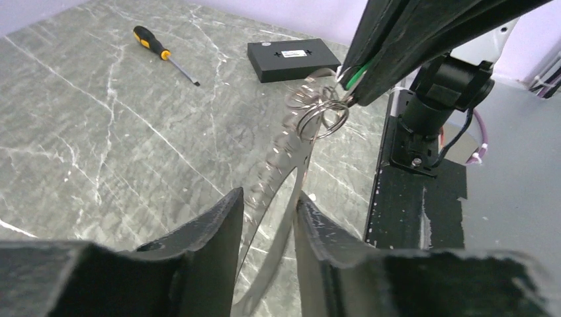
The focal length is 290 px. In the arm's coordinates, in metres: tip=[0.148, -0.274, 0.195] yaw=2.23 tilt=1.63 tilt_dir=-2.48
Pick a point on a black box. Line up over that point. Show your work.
Black box: at (287, 59)
Spot straight below the gripper: (255, 300)
Offset right in the image ~ 0.032 m
Offset up in the image ~ 0.409 m
Image right, in the arm's axes = (cos(yaw), sin(yaw)) = (cos(2.23), sin(2.23)) = (-0.612, 0.790)
Image up, in the arm's axes = (-sin(yaw), cos(yaw)) = (-0.790, -0.612)
Move = offset right * image right + offset up * image up = 0.032 * (-0.612, 0.790) + 0.409 * (-0.790, -0.612) = (-0.343, -0.225) m
Target = tip + move = (0.148, -0.274) + (-0.343, -0.225) = (-0.195, -0.499) m
Length of the move = sqrt((-0.343)**2 + (-0.225)**2) = 0.410 m
Lined up before the move (within 0.02 m)? 0.410 >= 0.02, so no
